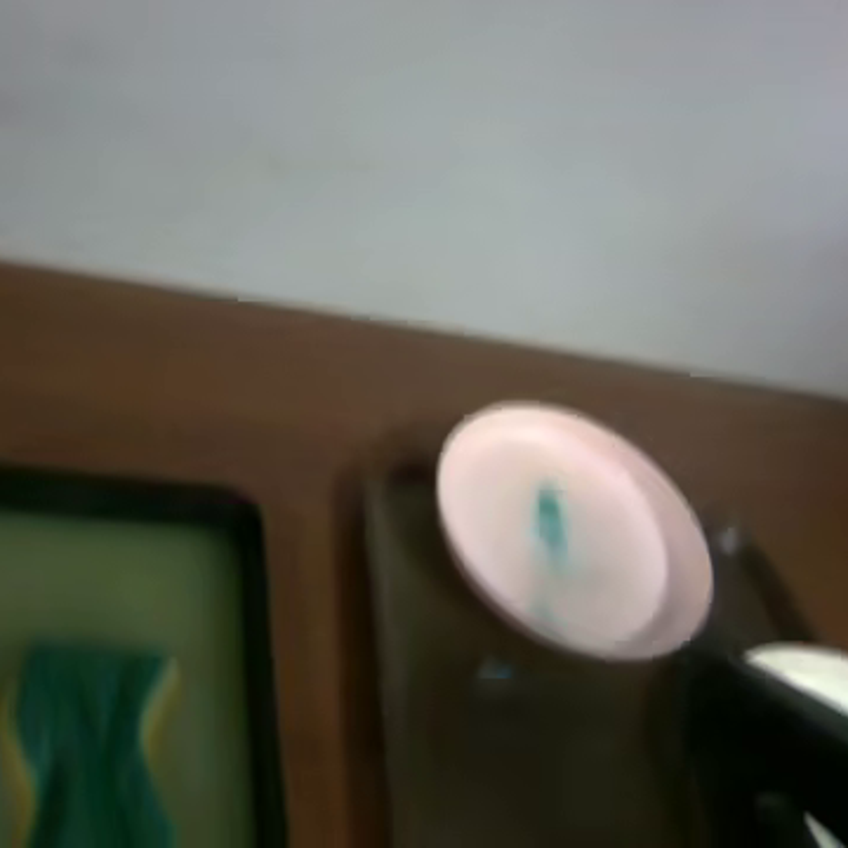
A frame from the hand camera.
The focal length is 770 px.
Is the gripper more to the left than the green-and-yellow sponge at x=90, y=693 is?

No

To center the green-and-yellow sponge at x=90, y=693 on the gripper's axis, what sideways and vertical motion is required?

Left: 9.6 centimeters and down: 17.3 centimeters

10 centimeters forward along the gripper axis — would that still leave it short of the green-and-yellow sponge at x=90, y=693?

Yes

